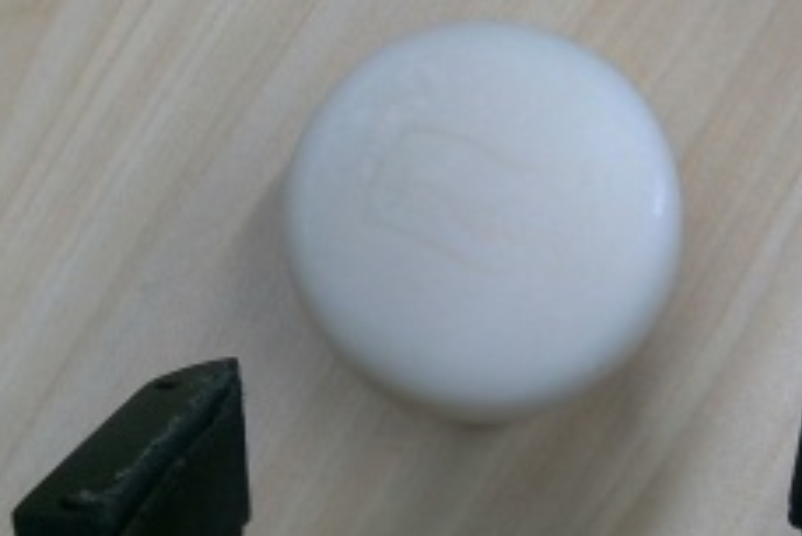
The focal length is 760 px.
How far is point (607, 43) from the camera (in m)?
0.16
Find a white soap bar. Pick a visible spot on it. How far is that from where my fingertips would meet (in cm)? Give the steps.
Where the fingertips would meet: at (520, 408), depth ≈ 11.4 cm
White soap bar: at (485, 211), depth ≈ 11.6 cm
Ahead = object depth − fingertip depth = 11.6 − 11.4 = 0.2 cm
Right of the fingertips ≈ -0.5 cm
Down from the fingertips ≈ -3.0 cm
Distance = √(ahead² + right² + down²) = √(0.2² + (-0.5)² + (-3.0)²) = 3.0 cm
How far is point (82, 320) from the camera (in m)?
0.15
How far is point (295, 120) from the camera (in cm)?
15.7
